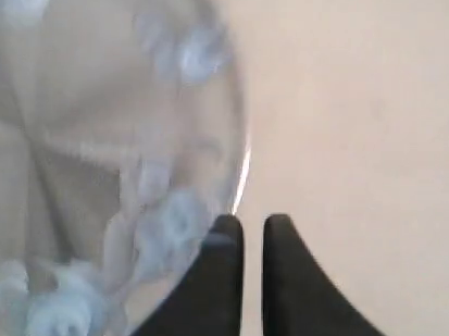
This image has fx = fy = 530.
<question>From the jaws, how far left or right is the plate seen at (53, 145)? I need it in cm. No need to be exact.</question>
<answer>Roughly 9 cm to the left for the plate seen at (53, 145).</answer>
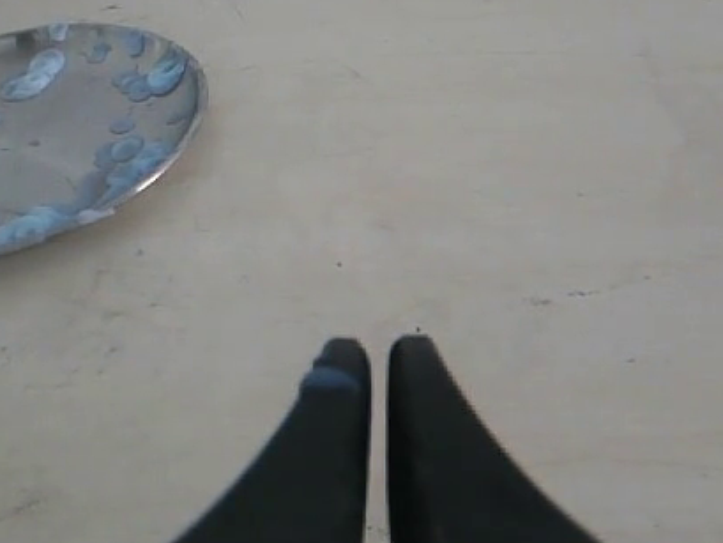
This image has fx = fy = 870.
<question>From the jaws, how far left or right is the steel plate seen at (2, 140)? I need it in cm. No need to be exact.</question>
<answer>Roughly 20 cm to the left for the steel plate seen at (2, 140).</answer>
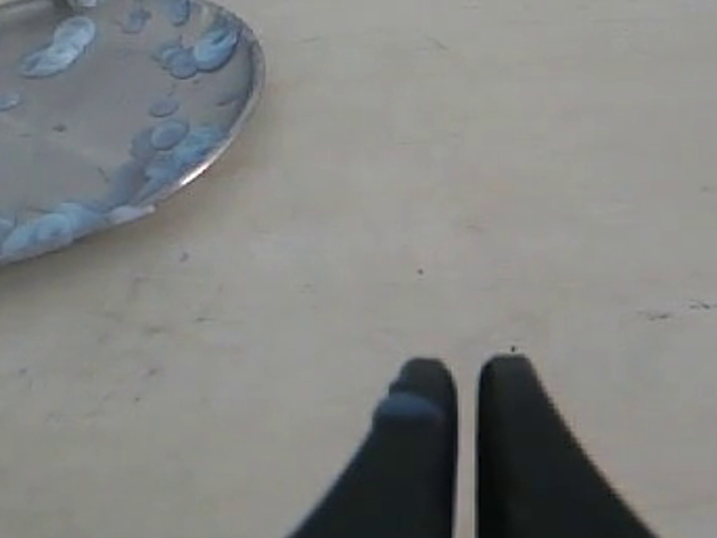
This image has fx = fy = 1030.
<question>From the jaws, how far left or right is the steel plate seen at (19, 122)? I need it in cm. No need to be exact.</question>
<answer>Roughly 20 cm to the left for the steel plate seen at (19, 122).</answer>
